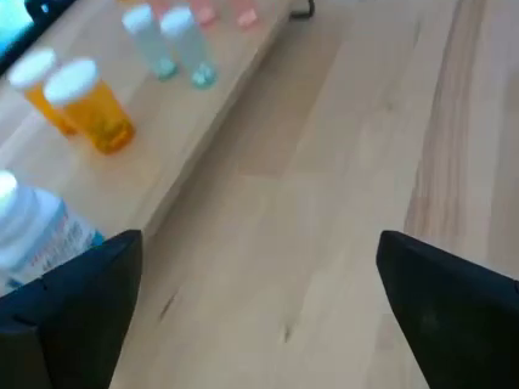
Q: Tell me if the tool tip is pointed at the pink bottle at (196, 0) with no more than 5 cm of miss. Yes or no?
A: no
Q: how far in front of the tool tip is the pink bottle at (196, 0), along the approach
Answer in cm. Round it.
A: 34 cm
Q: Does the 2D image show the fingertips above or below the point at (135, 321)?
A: above
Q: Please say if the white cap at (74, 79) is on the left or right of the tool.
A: left
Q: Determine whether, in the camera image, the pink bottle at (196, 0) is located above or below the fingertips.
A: above
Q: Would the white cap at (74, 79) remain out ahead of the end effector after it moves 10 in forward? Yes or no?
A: no
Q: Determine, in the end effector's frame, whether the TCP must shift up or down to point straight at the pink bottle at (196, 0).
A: up
